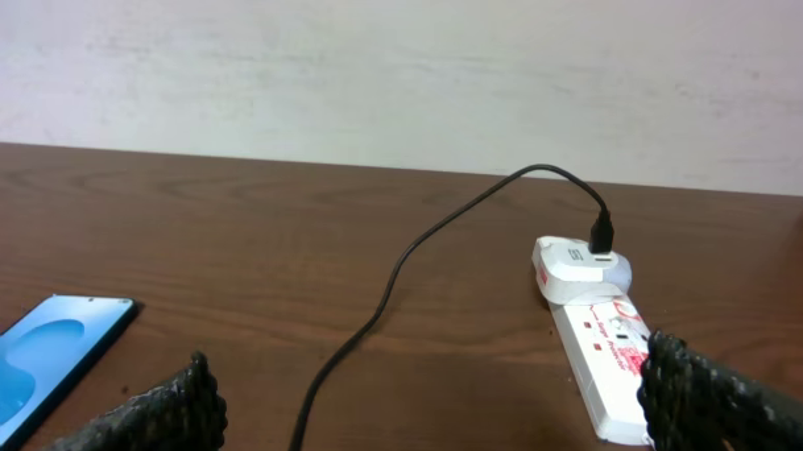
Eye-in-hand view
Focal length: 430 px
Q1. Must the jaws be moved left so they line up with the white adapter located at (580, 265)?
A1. Nope

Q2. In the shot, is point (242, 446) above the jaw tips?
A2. Nope

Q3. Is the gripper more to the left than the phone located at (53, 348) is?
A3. Nope

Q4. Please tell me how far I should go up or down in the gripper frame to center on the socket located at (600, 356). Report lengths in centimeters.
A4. Down 12.8 centimeters

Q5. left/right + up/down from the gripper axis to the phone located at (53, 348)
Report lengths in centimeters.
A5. Left 26.0 centimeters; down 12.7 centimeters

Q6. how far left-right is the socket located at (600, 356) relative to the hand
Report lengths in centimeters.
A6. Right 12.6 centimeters

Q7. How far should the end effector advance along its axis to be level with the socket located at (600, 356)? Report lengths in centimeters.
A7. 16.3 centimeters

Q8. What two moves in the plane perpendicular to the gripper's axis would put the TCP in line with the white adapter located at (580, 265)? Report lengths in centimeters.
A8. Right 12.4 centimeters; down 8.7 centimeters

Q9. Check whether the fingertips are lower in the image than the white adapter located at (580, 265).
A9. Yep

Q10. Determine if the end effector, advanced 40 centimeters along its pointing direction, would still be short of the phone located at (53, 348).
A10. Nope

